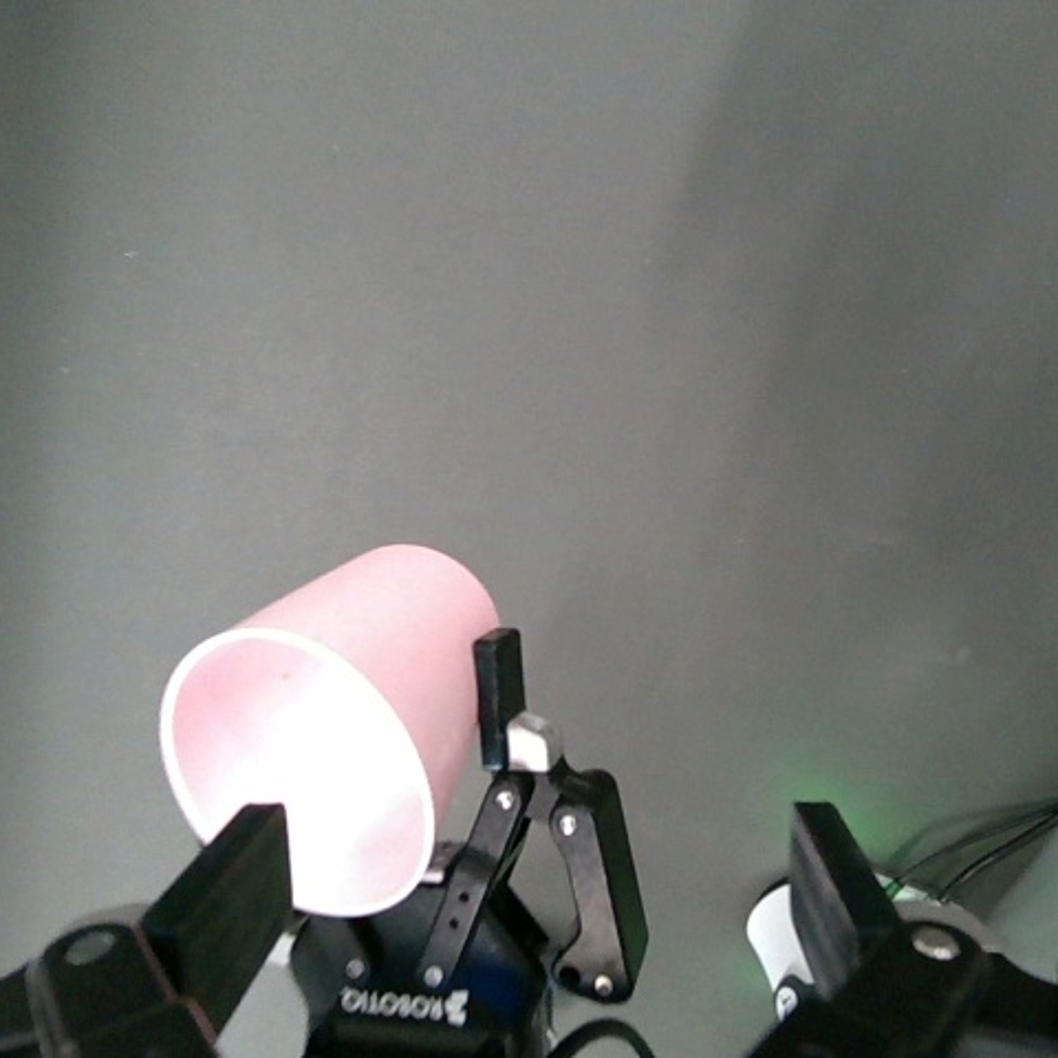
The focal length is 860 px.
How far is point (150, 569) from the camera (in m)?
0.674
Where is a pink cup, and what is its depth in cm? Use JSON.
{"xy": [333, 706], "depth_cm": 26.3}
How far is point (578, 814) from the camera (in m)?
0.260
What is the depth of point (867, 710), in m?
0.766
